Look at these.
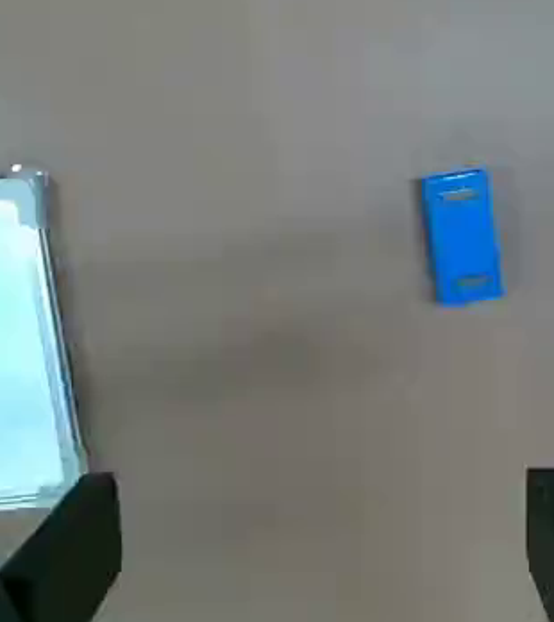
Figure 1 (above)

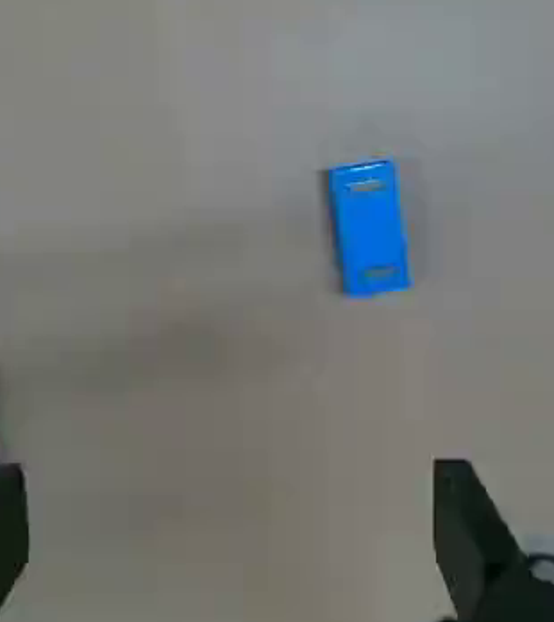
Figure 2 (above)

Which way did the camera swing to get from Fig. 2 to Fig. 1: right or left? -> left
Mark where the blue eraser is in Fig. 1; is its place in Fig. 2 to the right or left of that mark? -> left
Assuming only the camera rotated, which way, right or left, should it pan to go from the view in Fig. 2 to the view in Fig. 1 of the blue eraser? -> left
